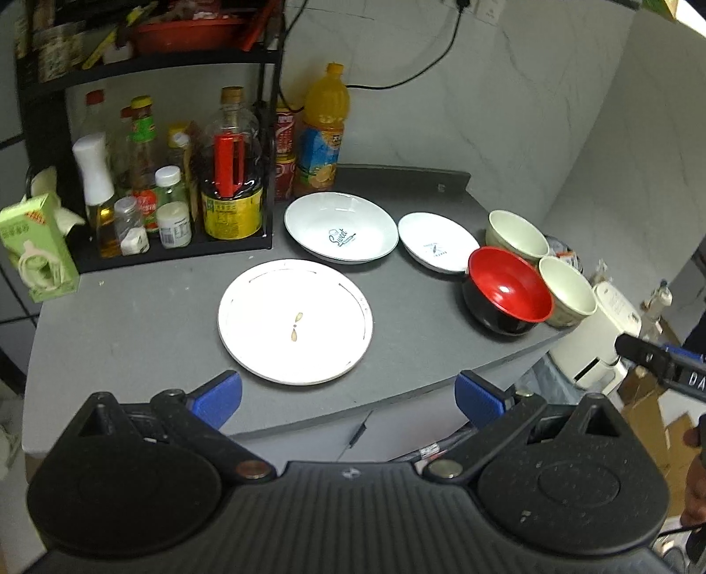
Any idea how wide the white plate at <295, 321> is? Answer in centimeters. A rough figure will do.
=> I'd put it at 20 cm.
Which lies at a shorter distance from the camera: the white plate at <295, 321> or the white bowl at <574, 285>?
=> The white plate sits closer.
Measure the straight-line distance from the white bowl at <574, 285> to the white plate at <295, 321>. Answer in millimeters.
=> About 558 mm, straight-line.
